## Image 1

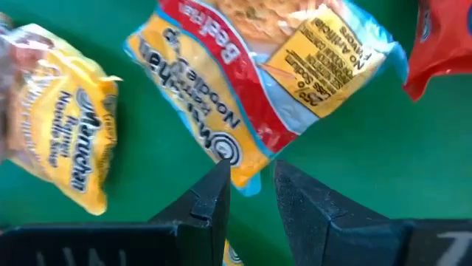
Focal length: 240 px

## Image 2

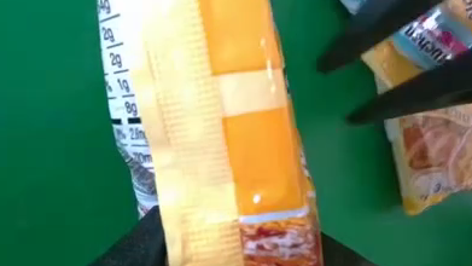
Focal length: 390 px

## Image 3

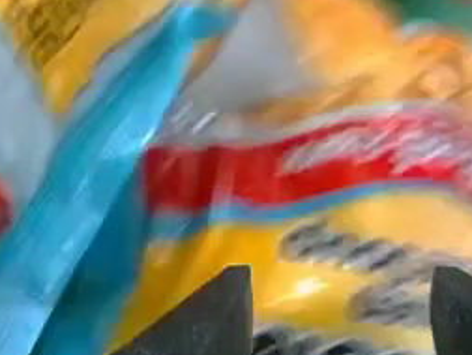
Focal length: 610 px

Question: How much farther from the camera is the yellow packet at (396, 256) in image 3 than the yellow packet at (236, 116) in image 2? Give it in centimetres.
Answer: 4.8 centimetres

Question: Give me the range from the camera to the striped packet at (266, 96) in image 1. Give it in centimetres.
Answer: about 11.0 centimetres

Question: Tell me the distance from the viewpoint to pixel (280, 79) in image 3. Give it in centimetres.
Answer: about 12.2 centimetres

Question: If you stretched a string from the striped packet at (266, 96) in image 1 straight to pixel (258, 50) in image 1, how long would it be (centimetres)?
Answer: about 2.0 centimetres

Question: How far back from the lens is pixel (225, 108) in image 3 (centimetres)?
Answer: about 12.0 centimetres

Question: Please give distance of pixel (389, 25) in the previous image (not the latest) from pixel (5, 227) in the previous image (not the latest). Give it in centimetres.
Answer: about 17.9 centimetres

